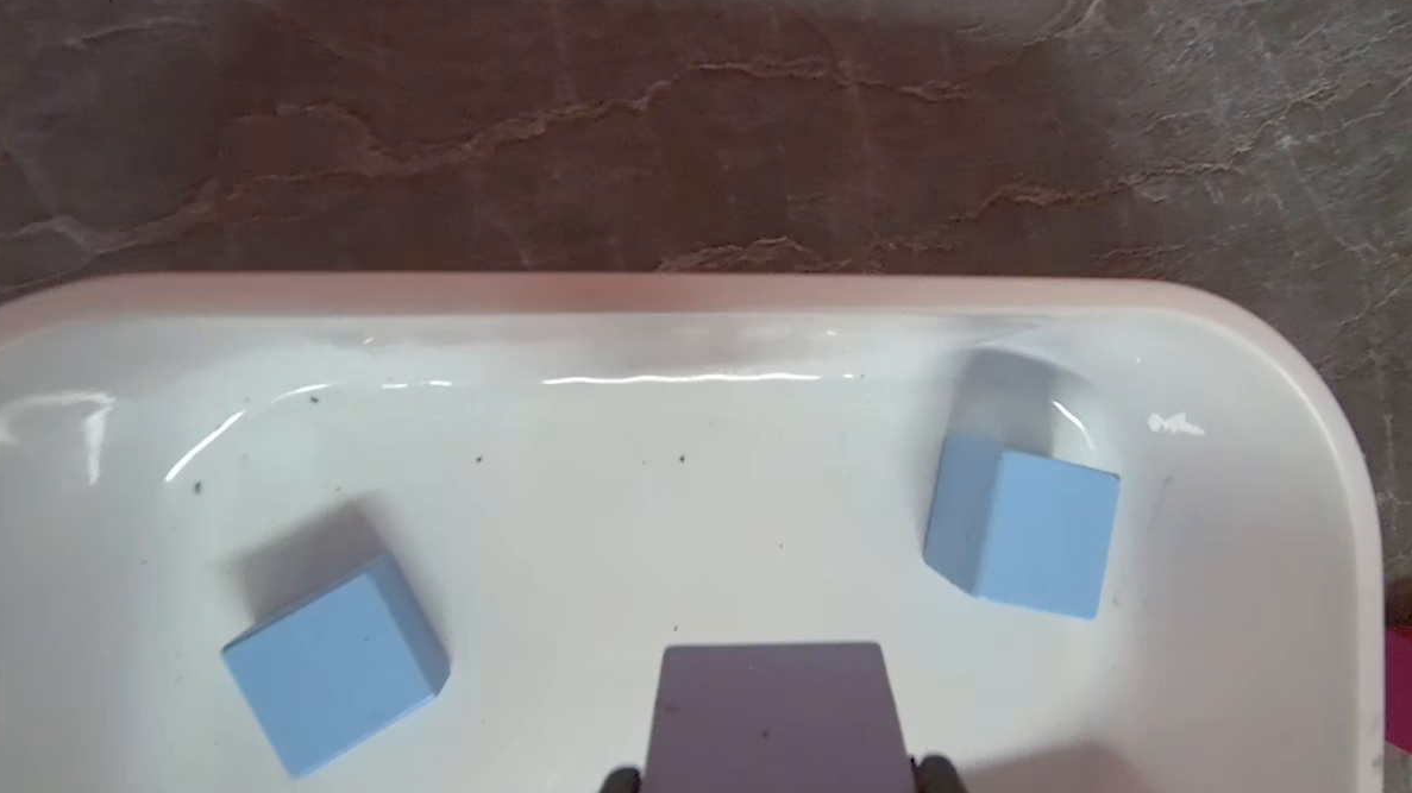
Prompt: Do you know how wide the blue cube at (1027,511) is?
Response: I'd say 1.5 in.

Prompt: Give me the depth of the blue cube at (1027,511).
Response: That's 6.6 in.

